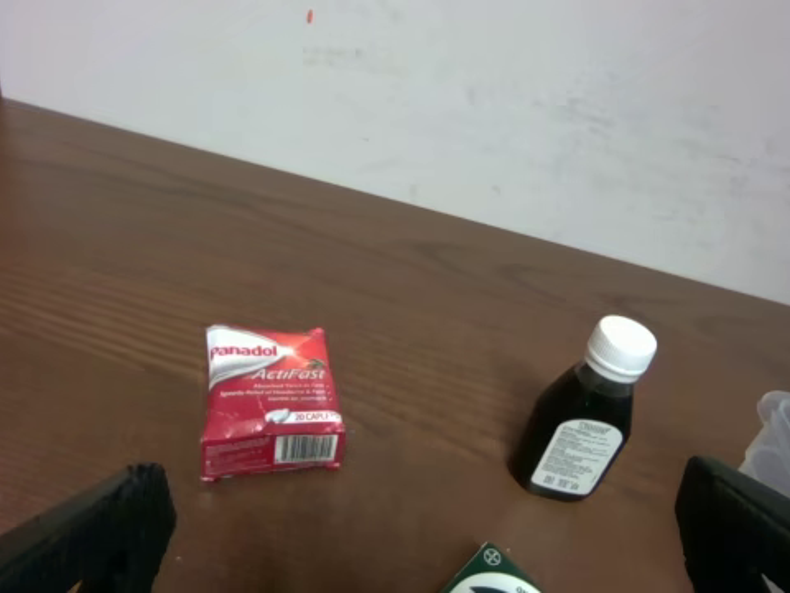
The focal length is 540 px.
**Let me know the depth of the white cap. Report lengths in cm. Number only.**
25.5

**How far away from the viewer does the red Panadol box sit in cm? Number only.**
27.5

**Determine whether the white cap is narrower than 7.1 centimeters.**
Yes

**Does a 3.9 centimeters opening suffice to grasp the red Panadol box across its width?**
No

